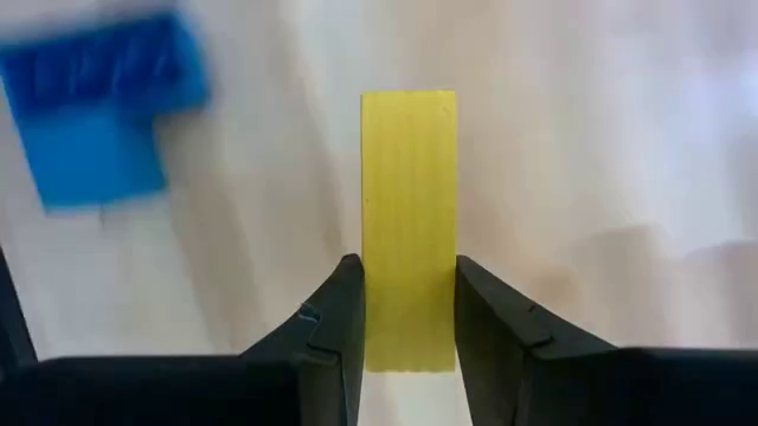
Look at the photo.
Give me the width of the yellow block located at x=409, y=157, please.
0.023 meters
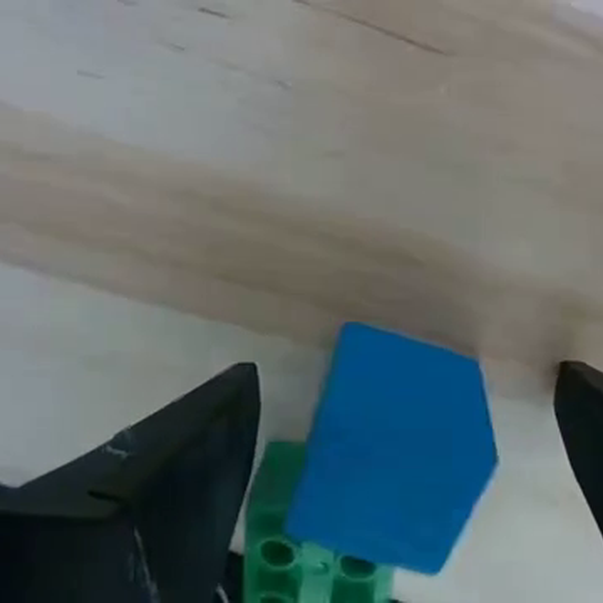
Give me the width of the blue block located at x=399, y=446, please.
0.032 meters
